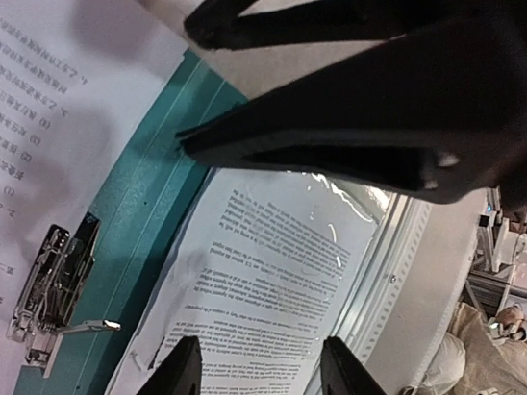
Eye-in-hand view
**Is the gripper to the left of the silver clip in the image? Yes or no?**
No

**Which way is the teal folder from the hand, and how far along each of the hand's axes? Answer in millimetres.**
left by 60, then up by 12, then forward by 92

